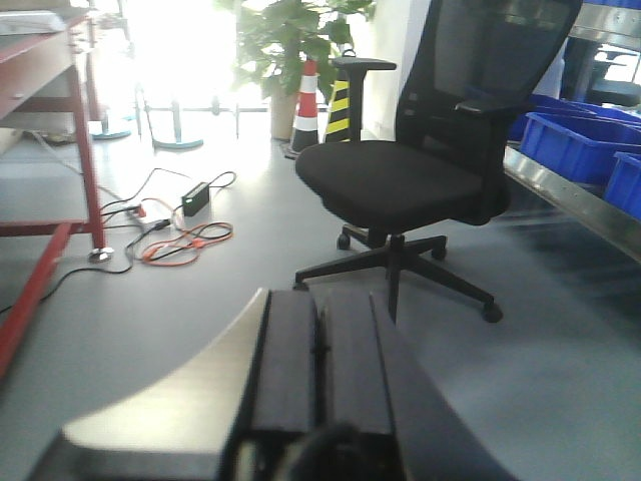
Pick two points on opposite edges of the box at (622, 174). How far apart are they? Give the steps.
Actual size ≈ 17.3 cm
Opposite edges: (622, 152), (622, 209)
Size in the image = 209 - 152 = 57 px
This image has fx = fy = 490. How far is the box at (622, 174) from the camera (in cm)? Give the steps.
Distance from the camera = focal length * actual size / size in the image = 490 * 17.3 / 57 = 148.7 cm
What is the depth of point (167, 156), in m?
2.688
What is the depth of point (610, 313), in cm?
162.0
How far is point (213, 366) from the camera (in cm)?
8.5
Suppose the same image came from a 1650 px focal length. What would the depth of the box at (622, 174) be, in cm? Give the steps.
Distance from the camera = focal length * actual size / size in the image = 1650 * 17.3 / 57 = 500.8 cm
